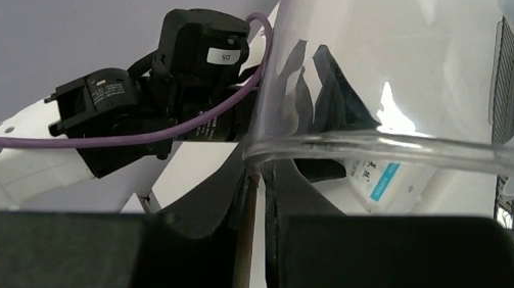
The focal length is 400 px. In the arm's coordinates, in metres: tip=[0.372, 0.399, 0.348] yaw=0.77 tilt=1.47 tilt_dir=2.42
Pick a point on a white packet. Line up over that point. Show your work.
White packet: at (388, 187)
Where the gripper would land: (489, 266)
Gap right in the image ≈ -0.083 m
Gap up in the image ≈ 0.092 m
Image right, in the arm's axes = (cos(yaw), sin(yaw)) = (cos(0.77), sin(0.77)) = (0.718, 0.696)
Image up, in the arm's axes = (-sin(yaw), cos(yaw)) = (-0.696, 0.718)
Move = gap right * image right + gap up * image up = -0.083 * (0.718, 0.696) + 0.092 * (-0.696, 0.718) = (-0.124, 0.008) m
Target = tip + move = (0.372, 0.399) + (-0.124, 0.008) = (0.248, 0.407) m
Distance to move = sqrt((-0.124)^2 + 0.008^2) = 0.124 m
Lined up before moving (within 0.02 m)? 0.124 >= 0.02, so no
